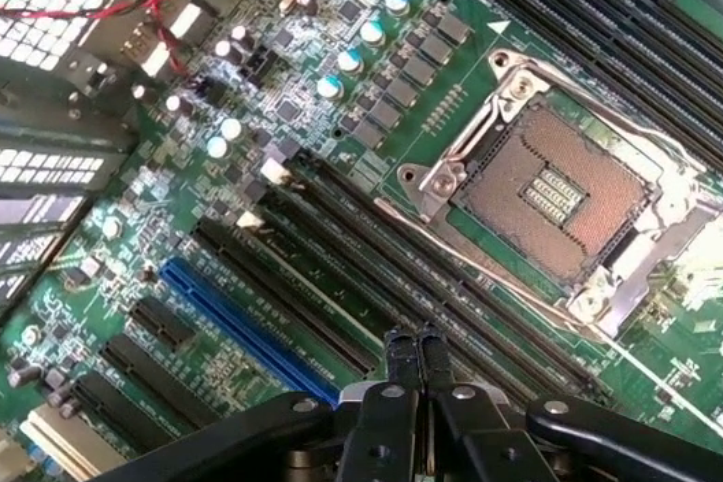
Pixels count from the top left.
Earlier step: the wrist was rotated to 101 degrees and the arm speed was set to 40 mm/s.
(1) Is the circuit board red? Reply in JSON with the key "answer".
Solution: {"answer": "no"}
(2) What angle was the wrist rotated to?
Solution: The wrist was rotated to 101 degrees.
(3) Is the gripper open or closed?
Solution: It is closed.
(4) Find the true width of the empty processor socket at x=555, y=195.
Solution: ~5.8cm
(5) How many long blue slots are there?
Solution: There is one long blue slot.
